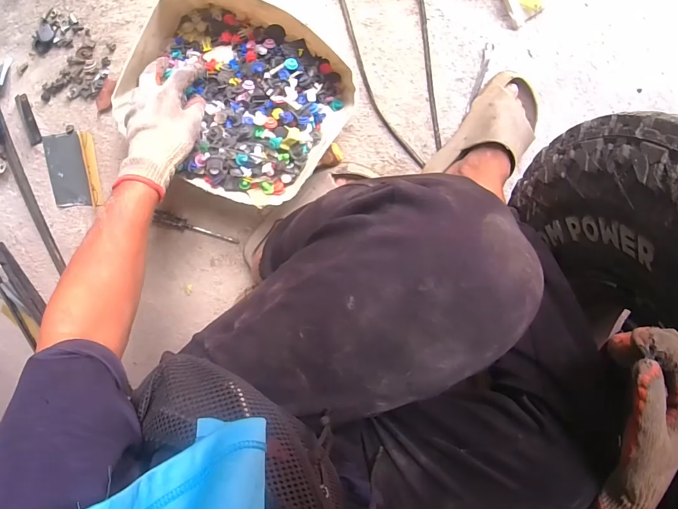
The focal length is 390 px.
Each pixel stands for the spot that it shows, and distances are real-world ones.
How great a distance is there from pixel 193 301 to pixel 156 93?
43.3 cm

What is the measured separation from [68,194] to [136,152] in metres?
0.317

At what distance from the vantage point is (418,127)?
597 mm

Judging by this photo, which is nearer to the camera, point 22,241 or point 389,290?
point 389,290

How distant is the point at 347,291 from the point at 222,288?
19.87 inches

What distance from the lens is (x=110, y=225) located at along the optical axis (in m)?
0.341

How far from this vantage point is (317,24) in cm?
50.6

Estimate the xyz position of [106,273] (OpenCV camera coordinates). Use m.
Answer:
(-0.211, 0.015, 0.315)

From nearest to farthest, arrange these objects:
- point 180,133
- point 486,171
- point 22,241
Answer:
1. point 180,133
2. point 486,171
3. point 22,241

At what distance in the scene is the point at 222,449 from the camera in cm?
15.8

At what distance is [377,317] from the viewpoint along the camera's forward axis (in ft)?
0.803

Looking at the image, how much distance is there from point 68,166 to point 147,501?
24.83 inches

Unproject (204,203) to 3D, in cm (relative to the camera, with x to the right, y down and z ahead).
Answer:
(-22.3, -8.9, 63.1)

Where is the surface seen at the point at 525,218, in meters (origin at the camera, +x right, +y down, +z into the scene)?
(0.265, -0.054, 0.505)

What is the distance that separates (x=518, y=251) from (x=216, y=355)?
0.257 metres

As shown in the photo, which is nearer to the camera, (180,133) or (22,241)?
(180,133)

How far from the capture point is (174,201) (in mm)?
621

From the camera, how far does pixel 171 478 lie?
0.477 ft

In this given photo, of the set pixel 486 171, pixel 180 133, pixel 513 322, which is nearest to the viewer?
pixel 513 322

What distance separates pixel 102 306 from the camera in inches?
11.95

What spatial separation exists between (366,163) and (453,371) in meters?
0.423

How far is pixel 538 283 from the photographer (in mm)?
246

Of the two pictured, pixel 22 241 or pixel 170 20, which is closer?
pixel 170 20
